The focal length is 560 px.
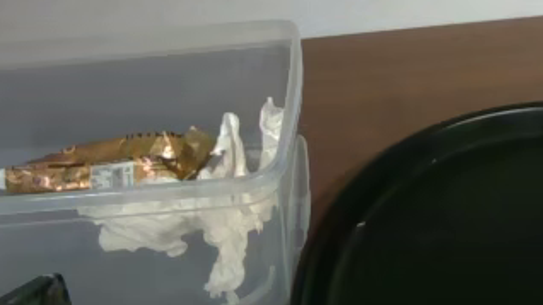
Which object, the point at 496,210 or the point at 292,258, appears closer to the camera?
the point at 292,258

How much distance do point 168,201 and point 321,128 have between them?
237mm

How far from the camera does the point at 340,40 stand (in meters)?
0.60

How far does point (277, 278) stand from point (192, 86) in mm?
176

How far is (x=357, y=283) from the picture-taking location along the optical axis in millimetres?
315

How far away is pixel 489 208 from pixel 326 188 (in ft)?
0.37

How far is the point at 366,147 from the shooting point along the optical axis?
0.43 meters

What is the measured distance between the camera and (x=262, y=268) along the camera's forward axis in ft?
0.96

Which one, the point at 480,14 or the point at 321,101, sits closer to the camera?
the point at 321,101

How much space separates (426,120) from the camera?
44.8 centimetres

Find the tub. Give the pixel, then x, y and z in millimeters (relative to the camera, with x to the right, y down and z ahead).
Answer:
(57, 72), at (-155, -60, 427)

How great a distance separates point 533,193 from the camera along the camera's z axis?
351mm

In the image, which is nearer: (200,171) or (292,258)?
(292,258)

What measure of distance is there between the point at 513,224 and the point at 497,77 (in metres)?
0.20

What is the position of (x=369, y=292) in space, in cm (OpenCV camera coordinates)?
(5.5, 7.7, 30.9)

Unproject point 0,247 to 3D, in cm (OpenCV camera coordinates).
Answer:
(-11.8, 4.1, 26.6)

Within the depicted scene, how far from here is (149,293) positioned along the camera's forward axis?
0.983 feet

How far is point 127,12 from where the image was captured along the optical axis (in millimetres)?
615
